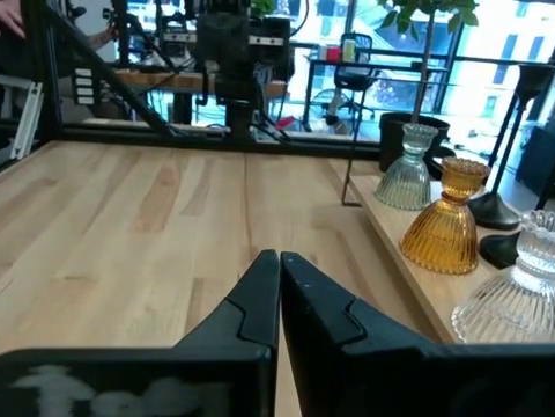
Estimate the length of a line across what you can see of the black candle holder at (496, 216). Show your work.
Actual size ~ 17.5 cm
Edge pixels: (490, 227), (529, 64)
Apparent size = sqrt((529 - 490)**2 + (227 - 64)**2) = 168 px
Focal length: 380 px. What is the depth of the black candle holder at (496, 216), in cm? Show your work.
Distance from the camera = focal length * actual size / apparent size = 380 * 17.5 / 168 = 39.6 cm
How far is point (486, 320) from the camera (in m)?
0.274
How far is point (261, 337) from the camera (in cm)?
6.1
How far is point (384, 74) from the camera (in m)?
3.837
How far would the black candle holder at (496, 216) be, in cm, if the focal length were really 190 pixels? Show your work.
Distance from the camera = focal length * actual size / apparent size = 190 * 17.5 / 168 = 19.8 cm
